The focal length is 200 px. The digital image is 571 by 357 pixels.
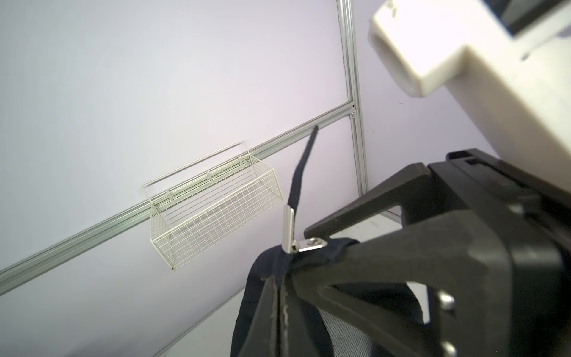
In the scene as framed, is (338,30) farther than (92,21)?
Yes

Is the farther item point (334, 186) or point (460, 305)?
point (334, 186)

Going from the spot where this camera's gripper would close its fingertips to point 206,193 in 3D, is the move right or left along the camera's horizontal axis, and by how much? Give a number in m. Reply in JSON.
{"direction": "left", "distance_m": 0.198}

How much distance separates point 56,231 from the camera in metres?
0.405

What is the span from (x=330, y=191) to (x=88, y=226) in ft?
2.362

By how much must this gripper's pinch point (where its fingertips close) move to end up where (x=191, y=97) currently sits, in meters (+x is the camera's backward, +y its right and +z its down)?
(-0.370, -0.208, -0.221)

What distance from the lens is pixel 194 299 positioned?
616 millimetres

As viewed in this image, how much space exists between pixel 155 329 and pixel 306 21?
36.56 inches

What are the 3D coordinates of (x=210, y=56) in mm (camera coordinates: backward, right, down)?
(-465, -164, -259)

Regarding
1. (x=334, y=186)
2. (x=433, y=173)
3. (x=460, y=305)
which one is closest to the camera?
(x=460, y=305)

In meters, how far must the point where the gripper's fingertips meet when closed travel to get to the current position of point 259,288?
0.066

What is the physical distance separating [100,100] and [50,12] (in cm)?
13.3

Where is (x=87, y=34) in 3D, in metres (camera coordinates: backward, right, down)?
(-0.358, -0.346, -0.239)

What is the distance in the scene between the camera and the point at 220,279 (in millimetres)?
646

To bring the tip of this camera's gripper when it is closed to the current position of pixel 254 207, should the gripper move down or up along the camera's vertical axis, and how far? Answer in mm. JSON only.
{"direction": "down", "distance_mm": 42}

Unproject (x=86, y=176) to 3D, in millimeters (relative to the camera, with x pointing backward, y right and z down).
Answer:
(-408, -395, 1)

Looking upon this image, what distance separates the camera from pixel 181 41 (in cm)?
42.9

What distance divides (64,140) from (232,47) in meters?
0.387

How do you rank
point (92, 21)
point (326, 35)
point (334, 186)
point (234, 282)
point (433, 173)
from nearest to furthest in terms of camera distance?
point (433, 173) → point (92, 21) → point (326, 35) → point (234, 282) → point (334, 186)

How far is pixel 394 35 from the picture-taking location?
6.6 cm

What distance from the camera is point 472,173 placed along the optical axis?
0.092m

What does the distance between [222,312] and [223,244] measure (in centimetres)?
20.0

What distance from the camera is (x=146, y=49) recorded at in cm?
40.4

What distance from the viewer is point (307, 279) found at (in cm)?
9.7

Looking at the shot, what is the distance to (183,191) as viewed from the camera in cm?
49.9

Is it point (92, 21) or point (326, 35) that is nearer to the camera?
point (92, 21)

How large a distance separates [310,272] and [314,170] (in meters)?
0.647
